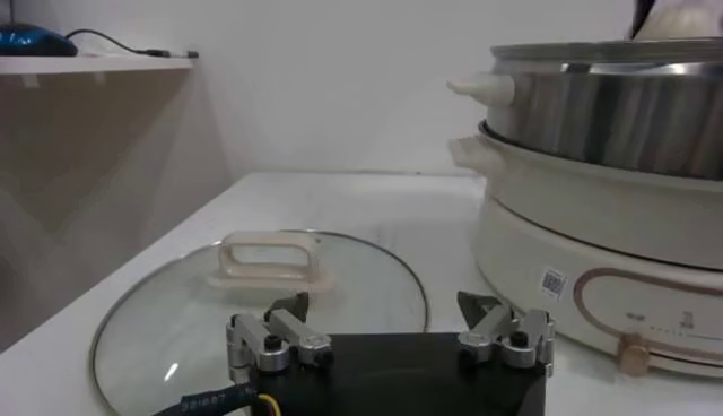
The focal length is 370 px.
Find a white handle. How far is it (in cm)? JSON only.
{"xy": [305, 277], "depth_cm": 32.8}
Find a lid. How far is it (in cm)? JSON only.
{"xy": [159, 343], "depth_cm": 29.8}
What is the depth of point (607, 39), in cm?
59.6
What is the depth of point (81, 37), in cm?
59.9
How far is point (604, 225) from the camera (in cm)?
25.2
